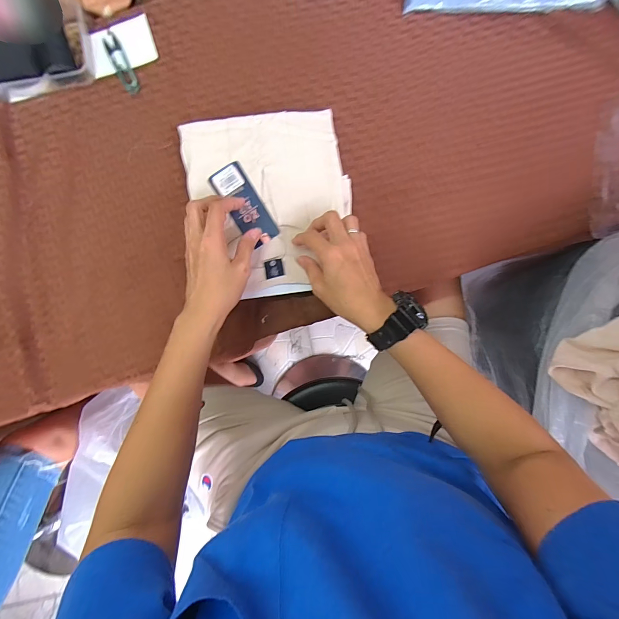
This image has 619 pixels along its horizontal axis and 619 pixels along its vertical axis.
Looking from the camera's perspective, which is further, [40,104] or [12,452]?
[12,452]

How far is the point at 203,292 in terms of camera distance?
34.9 cm

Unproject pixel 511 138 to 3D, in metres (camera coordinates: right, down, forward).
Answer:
(0.295, -0.250, 0.470)

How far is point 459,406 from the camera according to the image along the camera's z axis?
0.322 meters

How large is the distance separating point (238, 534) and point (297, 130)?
1.546 ft

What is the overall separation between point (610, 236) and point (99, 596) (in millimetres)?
674

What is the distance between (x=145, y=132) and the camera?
1.559 feet

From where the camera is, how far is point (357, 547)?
229 millimetres

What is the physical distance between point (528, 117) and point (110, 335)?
675 millimetres

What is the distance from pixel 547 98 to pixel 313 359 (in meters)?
0.923

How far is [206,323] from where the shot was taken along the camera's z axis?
34.5 cm

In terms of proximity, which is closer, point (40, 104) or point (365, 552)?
point (365, 552)

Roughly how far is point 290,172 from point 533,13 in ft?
1.474

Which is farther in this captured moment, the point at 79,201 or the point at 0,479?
the point at 0,479

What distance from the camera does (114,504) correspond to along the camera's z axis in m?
0.297

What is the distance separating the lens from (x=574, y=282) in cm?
42.1

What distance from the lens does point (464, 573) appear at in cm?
19.3

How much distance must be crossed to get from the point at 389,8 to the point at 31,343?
27.95 inches

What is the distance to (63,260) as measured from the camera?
17.81 inches

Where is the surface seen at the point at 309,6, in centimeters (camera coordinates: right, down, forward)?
(0.0, -47.2, 50.2)

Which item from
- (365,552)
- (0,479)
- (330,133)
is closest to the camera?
(365,552)

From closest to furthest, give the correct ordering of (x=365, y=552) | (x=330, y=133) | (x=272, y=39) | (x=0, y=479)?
(x=365, y=552) < (x=330, y=133) < (x=272, y=39) < (x=0, y=479)

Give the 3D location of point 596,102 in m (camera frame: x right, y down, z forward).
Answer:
(0.419, -0.302, 0.470)
